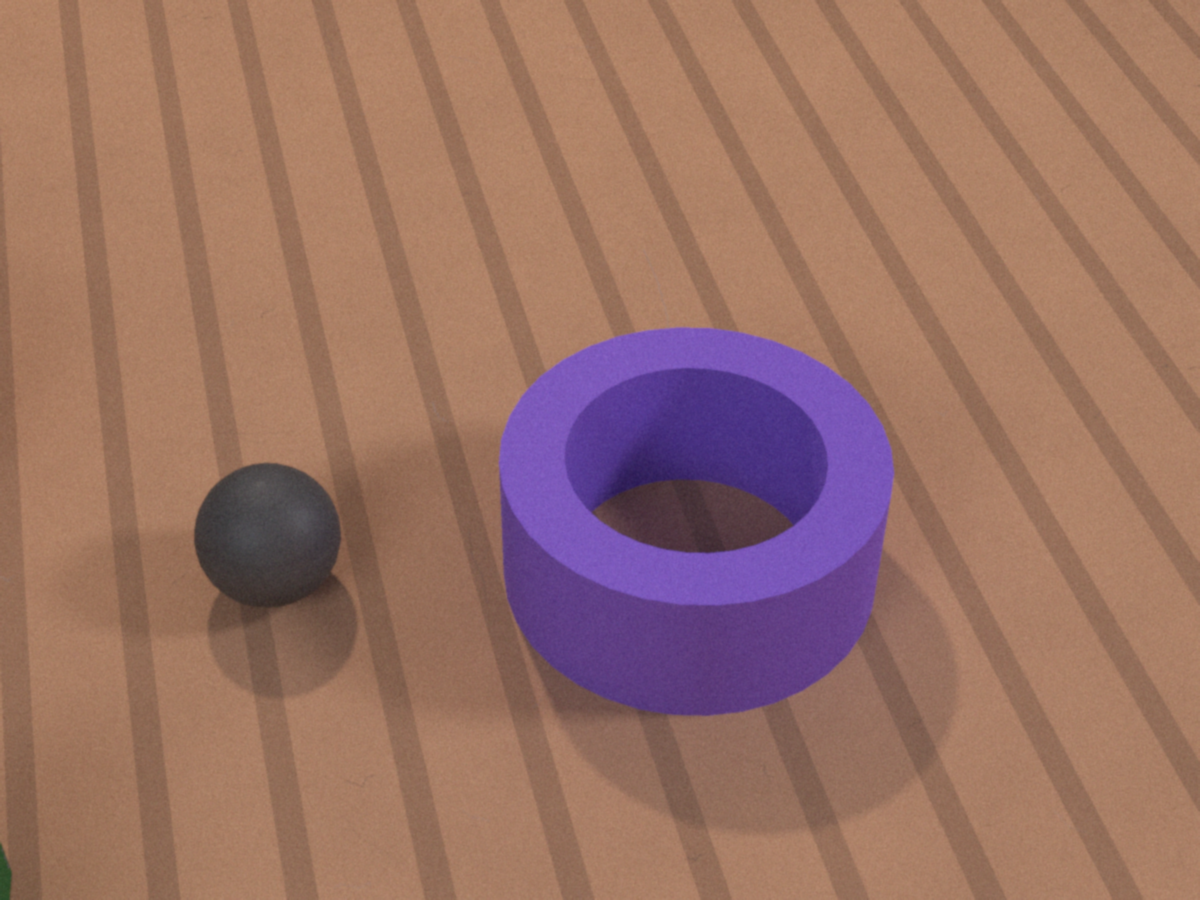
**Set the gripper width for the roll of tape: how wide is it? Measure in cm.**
about 10.8 cm

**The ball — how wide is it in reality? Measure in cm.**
about 4.2 cm

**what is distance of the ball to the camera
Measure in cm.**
about 53.6 cm

